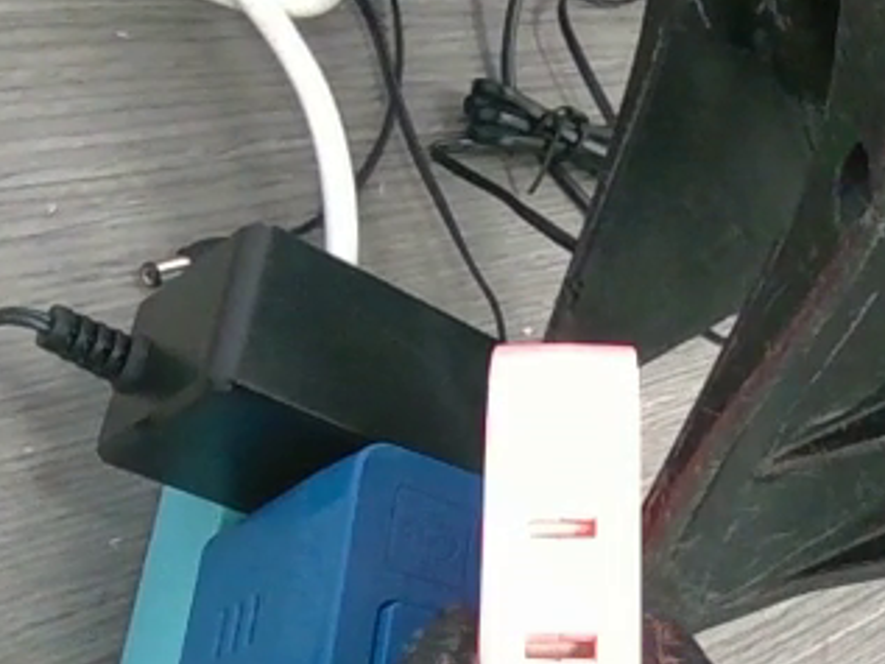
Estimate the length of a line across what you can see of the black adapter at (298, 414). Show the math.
Physical span ≈ 4.1 cm
Edges: (267, 501), (353, 265)
Span in the image = √((353 - 267)² + (501 - 265)²) = 251 px
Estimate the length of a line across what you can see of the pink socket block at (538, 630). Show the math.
Physical span ≈ 1.6 cm
Edges: (478, 630), (637, 630)
Span in the image = 637 - 478 = 159 px
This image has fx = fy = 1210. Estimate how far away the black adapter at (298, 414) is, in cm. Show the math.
Depth = focal length × physical span / span in the image = 1210 × 4.1 / 251 = 19.8 cm
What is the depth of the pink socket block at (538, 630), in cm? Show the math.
Depth = focal length × physical span / span in the image = 1210 × 1.6 / 159 = 12.2 cm
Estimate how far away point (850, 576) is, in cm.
17.8
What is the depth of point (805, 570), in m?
0.179
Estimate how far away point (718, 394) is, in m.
0.163
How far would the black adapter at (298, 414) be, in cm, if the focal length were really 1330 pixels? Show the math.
Depth = focal length × physical span / span in the image = 1330 × 4.1 / 251 = 21.7 cm
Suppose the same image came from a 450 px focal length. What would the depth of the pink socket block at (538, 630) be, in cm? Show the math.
Depth = focal length × physical span / span in the image = 450 × 1.6 / 159 = 4.5 cm
